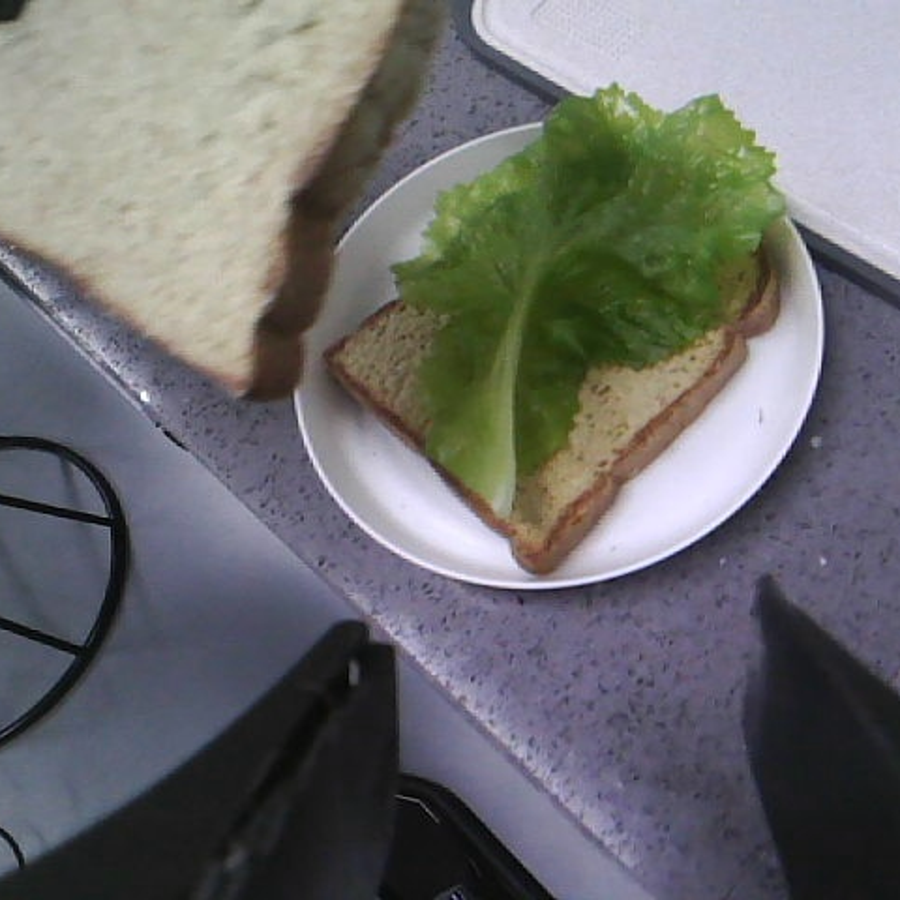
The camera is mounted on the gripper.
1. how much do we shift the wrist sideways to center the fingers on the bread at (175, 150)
Left 7.8 cm
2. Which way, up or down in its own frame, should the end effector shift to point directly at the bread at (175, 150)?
Up
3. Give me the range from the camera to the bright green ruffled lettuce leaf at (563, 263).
29.8 cm
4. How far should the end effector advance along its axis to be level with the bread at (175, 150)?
9.5 cm
